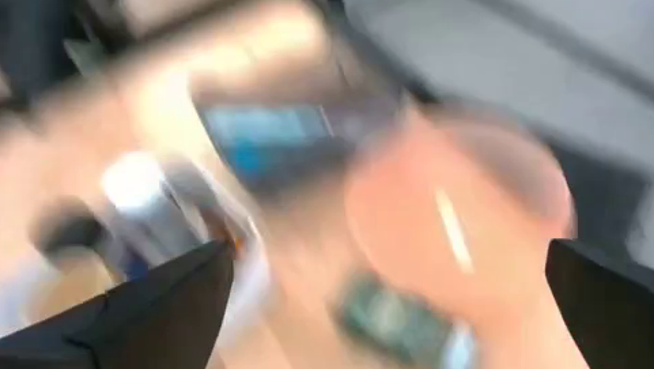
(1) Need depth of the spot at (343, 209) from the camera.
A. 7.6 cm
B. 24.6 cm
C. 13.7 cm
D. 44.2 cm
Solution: D. 44.2 cm
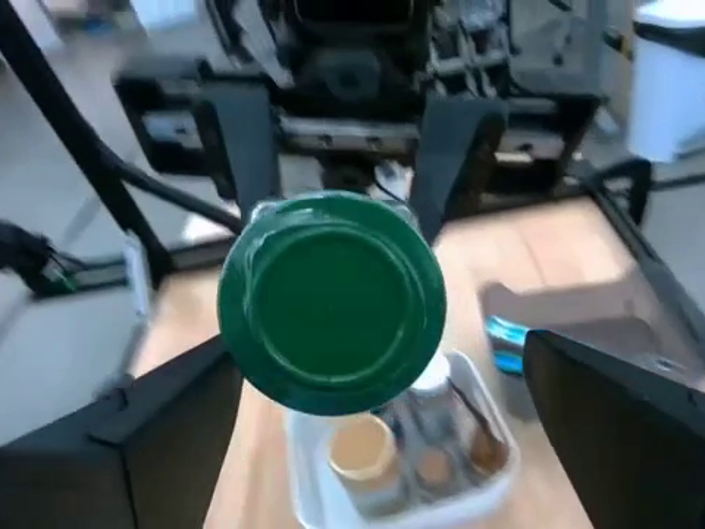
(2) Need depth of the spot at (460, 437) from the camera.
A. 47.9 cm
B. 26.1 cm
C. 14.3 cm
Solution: A. 47.9 cm
